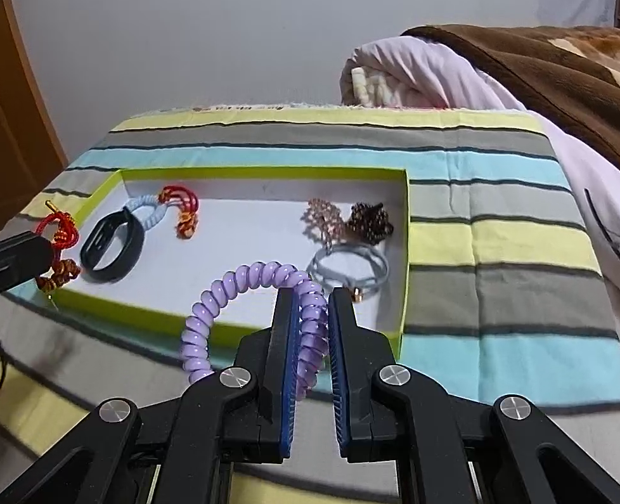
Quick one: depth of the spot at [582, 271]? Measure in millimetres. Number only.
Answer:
226
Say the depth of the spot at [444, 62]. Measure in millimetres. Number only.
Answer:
550
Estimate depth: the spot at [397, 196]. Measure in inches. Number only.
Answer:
11.6
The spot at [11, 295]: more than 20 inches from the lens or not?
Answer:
no
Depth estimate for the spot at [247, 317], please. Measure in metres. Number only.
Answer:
0.247
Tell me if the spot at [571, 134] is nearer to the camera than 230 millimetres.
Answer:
no
